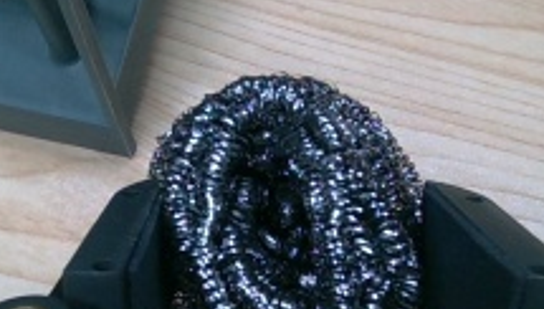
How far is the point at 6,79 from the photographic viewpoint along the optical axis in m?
0.143

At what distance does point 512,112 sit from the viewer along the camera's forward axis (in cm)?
15.2

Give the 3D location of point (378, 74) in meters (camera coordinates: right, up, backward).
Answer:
(0.030, 0.022, -0.160)

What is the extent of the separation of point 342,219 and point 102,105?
0.233 feet

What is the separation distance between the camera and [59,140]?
0.149 metres

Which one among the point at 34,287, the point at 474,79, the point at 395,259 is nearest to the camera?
the point at 395,259

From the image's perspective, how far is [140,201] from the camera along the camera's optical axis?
9.2 centimetres

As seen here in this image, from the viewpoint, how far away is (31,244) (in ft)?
0.442

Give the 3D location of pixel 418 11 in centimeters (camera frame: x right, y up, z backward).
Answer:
(4.4, 4.3, -17.2)

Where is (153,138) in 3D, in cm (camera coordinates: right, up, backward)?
(-3.3, 0.4, -15.0)

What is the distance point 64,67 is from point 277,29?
0.063m

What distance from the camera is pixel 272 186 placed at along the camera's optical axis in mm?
96

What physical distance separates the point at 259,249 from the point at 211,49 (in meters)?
0.091

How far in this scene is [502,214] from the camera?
0.292 feet

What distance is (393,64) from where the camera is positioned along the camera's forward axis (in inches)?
6.35

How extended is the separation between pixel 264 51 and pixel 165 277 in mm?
91

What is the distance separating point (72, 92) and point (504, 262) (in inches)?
4.33

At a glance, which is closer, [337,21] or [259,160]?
[259,160]

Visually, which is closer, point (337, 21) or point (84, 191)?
point (84, 191)

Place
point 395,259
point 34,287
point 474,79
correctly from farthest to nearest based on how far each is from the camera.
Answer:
point 474,79
point 34,287
point 395,259

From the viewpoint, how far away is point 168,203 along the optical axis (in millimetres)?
93

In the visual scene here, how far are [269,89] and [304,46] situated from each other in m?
0.070

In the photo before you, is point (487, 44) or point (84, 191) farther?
point (487, 44)
